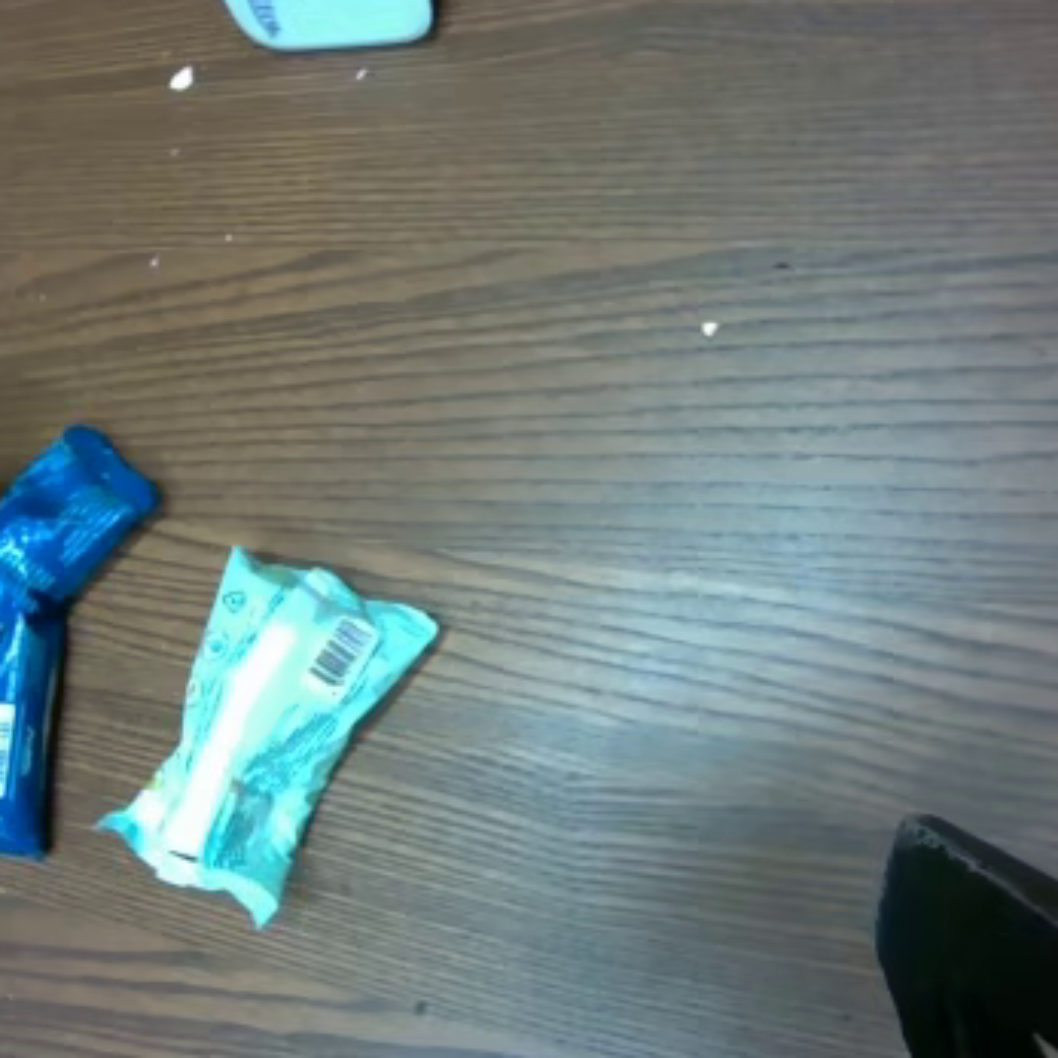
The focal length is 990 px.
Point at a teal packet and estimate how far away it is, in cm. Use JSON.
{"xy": [306, 650], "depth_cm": 34.7}
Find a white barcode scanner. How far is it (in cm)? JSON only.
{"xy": [288, 19], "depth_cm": 41.6}
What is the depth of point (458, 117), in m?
0.41
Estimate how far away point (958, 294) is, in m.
0.33
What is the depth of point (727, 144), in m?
0.36
